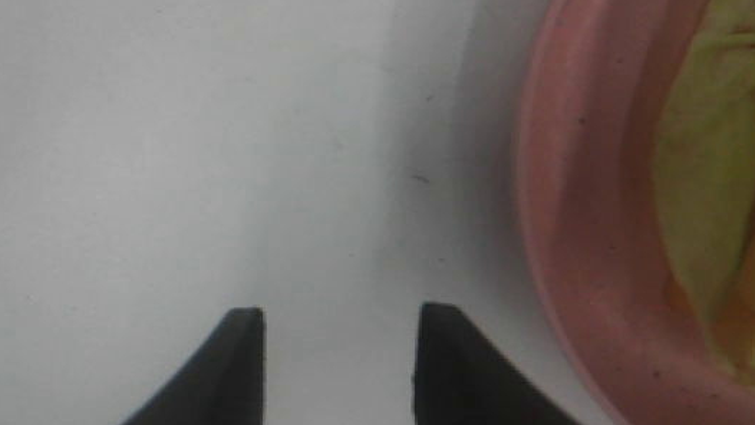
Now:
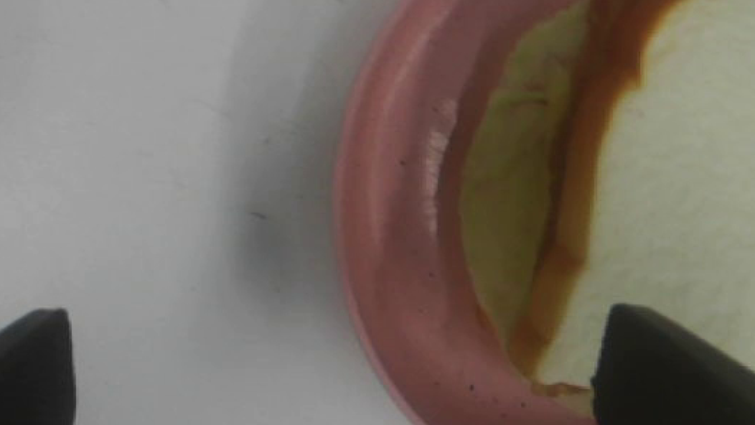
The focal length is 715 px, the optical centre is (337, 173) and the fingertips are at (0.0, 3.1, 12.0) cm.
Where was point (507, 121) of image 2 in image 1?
[711, 69]
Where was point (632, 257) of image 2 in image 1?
out of view
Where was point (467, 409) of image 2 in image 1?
[653, 398]
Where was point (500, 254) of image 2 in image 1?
[702, 224]
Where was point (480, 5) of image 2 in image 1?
out of view
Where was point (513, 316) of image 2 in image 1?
[717, 293]
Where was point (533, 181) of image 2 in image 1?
[743, 140]
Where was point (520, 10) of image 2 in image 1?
out of view
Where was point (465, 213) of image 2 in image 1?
[660, 176]
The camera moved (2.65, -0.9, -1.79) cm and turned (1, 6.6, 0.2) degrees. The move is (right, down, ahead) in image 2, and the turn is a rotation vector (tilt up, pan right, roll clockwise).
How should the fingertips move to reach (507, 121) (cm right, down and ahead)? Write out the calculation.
Same point in image 1: (711, 69)
Lens distortion: small
Corrected for the turn = (711, 69) rotated by (-1, -6.6, -0.2) degrees = (611, 86)
Parallax in x = 611 - 507 = 104 px
Pixels from centre = 611 - 337 = 274 px
Depth = (focal length * move right - pixels from centre * move ahead) / parallax = (715 * 2.65 - 274 * (-1.79)) / 104 = (1894.75 - (-490.46)) / 104 = 2385.21 / 104 = 22.9 cm
Right of the camera = (x - centre x) * depth / focal length = (507 - 337) * 22.9 / 715 = 5.4 cm
Down from the camera = (y - centre y) * depth / focal length = (121 - 173) * 22.9 / 715 = -1.7 cm
Offset = (right, down, depth) - fingertips = (5.4, -1.7, 22.9) - (0.0, 3.1, 12.0) = (5.4, -4.8, 10.9) cm
Would the fingertips close on that exact spot? no
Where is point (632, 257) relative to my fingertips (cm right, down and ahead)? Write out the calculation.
Same point in image 1: out of view, so can't triangulate
Depth by eye ~ 21.1 cm
Right of the camera = (x - centre x) * depth / focal length = (632 - 337) * 21.1 / 715 = 8.7 cm
Down from the camera = (y - centre y) * depth / focal length = (257 - 173) * 21.1 / 715 = 2.5 cm
Offset = (right, down, depth) - fingertips = (8.7, 2.5, 21.1) - (0.0, 3.1, 12.0) = (8.7, -0.6, 9.1) cm
Would the fingertips close on that exact spot? no
